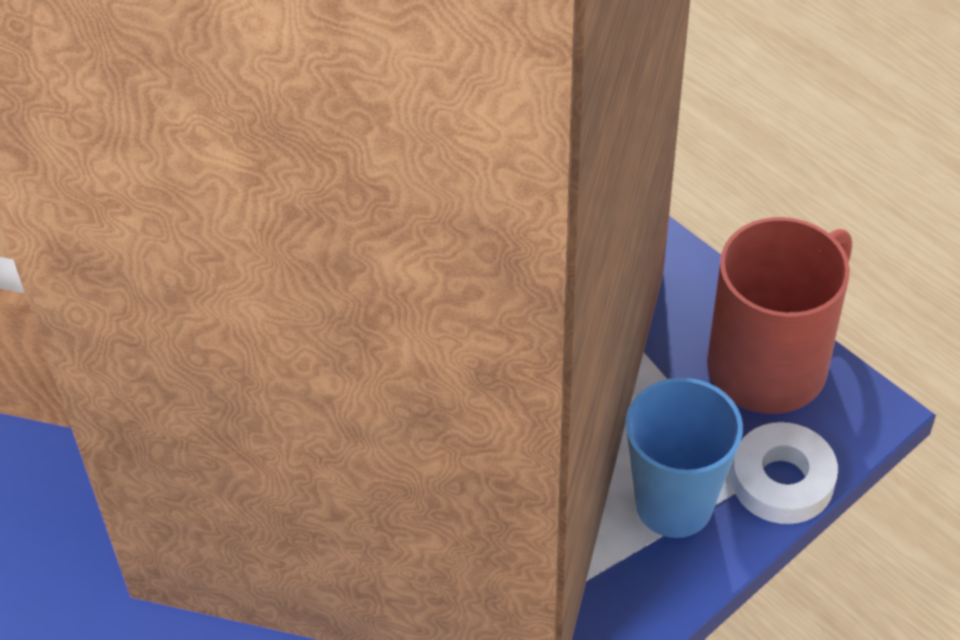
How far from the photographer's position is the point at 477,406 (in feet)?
3.014

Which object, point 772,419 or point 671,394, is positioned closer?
point 671,394

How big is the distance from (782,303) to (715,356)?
2.96 inches

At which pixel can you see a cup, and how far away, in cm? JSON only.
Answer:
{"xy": [682, 441], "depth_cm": 122.0}

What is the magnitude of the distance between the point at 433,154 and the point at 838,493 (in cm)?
56.5

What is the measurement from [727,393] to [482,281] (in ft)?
1.590

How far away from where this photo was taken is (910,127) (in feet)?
7.446

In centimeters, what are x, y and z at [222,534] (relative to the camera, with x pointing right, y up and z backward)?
(-15.6, -13.0, -109.6)

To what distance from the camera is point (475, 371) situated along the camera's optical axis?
35.24 inches

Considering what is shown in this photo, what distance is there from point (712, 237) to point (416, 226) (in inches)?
54.44

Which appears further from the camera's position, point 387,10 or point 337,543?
point 337,543

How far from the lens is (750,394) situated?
1268 mm

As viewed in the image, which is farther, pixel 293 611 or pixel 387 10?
pixel 293 611

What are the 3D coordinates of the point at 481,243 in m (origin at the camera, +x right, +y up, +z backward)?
(0.001, 0.034, -0.816)

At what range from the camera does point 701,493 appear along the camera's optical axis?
1.163m

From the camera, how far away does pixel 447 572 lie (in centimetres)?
106.2

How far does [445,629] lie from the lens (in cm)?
111.9

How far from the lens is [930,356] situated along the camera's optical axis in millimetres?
2052
